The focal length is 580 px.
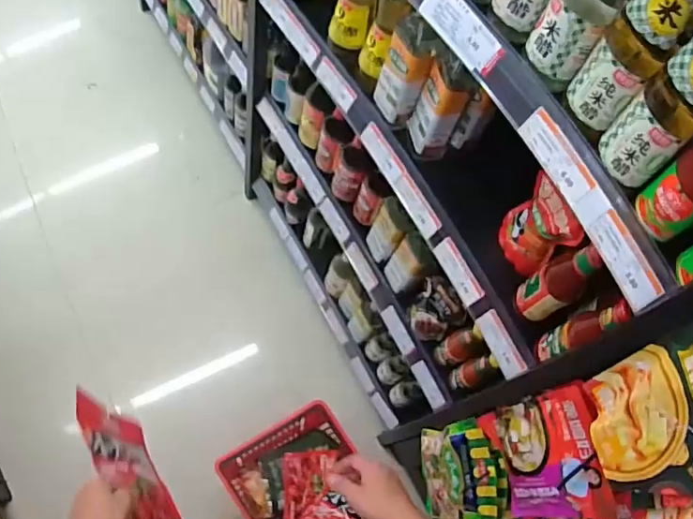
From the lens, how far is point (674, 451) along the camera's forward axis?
46.2 centimetres

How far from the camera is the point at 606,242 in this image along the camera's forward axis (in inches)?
20.13

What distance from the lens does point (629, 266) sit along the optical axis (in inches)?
19.55

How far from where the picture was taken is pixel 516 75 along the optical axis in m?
0.54

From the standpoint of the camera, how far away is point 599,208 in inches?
20.02

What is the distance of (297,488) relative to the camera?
1.22 meters

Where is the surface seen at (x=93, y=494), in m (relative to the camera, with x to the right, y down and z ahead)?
(-0.298, 0.293, 0.617)

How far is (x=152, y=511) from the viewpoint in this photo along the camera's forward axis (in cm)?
73.1

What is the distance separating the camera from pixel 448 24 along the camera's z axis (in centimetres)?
57.2

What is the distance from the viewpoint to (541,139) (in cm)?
53.5
